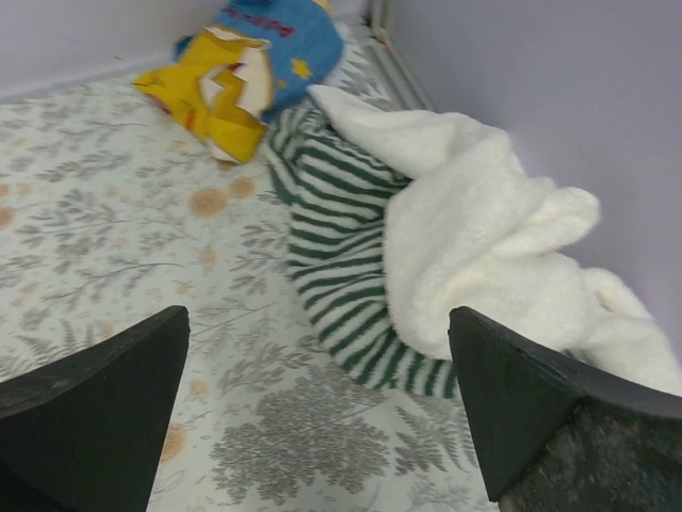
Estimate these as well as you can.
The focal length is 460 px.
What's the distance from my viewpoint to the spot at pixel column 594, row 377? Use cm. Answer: It's about 9.0 centimetres away.
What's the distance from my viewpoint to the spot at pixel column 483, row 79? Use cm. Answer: It's about 49.7 centimetres away.
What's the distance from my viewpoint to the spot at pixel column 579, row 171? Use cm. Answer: It's about 41.1 centimetres away.
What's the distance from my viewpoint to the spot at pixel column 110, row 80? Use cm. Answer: It's about 57.6 centimetres away.
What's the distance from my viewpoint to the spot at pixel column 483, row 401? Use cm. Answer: It's about 12.0 centimetres away.
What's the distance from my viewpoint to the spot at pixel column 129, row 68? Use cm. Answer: It's about 58.8 centimetres away.
